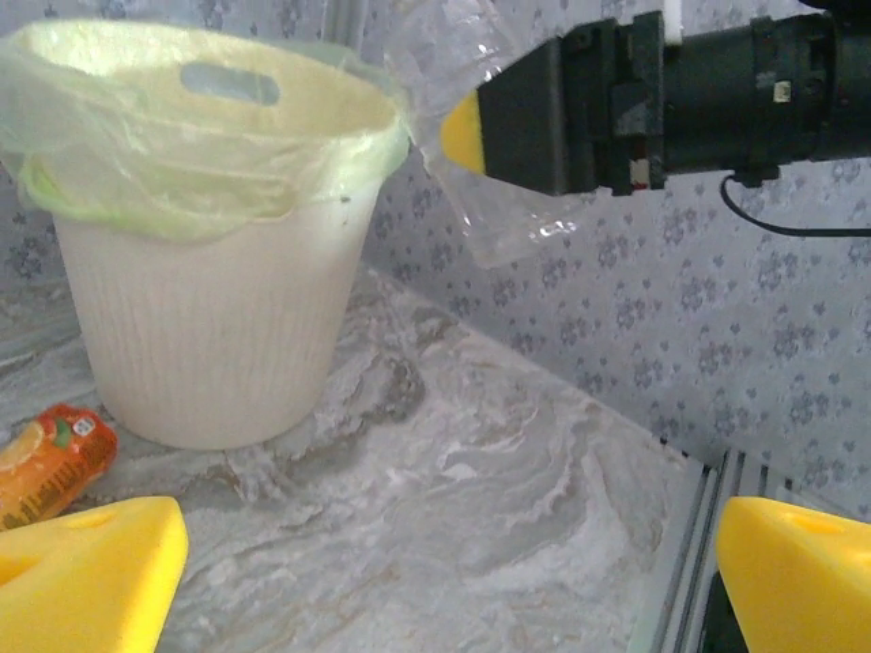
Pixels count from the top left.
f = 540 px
Could you tell me how far to the left or right the orange bottle at (64, 448) is from the fingers? Use a full sentence.
The arm's lateral step to align the jaws with the orange bottle at (64, 448) is 27.8 centimeters to the left.
